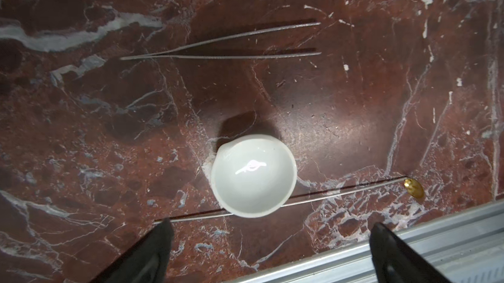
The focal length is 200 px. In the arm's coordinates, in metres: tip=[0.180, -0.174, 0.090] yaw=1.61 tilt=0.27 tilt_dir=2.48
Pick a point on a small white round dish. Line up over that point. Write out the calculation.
Small white round dish: pixel (253, 173)
Spot straight below the gripper: (252, 164)
Gap right in the image: about 0.001 m
Gap up in the image: about -0.008 m
Image right, in the arm's axes = (cos(yaw), sin(yaw)) = (cos(1.61), sin(1.61)) = (-0.039, 0.999)
Image up, in the arm's axes = (-sin(yaw), cos(yaw)) = (-0.999, -0.039)
Move = gap right * image right + gap up * image up = 0.001 * (-0.039, 0.999) + (-0.008) * (-0.999, -0.039) = (0.008, 0.001) m
Goal = tip + move = (0.180, -0.174) + (0.008, 0.001) = (0.188, -0.173) m
Length of the move = sqrt(0.008^2 + 0.001^2) = 0.008 m
Lined up before moving (within 0.02 m)? 0.008 < 0.02, so yes
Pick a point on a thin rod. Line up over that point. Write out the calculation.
Thin rod: pixel (314, 23)
Spot straight below the gripper: (252, 164)
Gap right in the image: about 0.049 m
Gap up in the image: about 0.099 m
Image right, in the arm's axes = (cos(yaw), sin(yaw)) = (cos(1.61), sin(1.61)) = (-0.039, 0.999)
Image up, in the arm's axes = (-sin(yaw), cos(yaw)) = (-0.999, -0.039)
Move = gap right * image right + gap up * image up = 0.049 * (-0.039, 0.999) + 0.099 * (-0.999, -0.039) = (-0.101, 0.045) m
Goal = tip + move = (0.180, -0.174) + (-0.101, 0.045) = (0.079, -0.129) m
Length of the move = sqrt((-0.101)^2 + 0.045^2) = 0.111 m
Lined up before moving (within 0.02 m)? 0.111 >= 0.02, so no
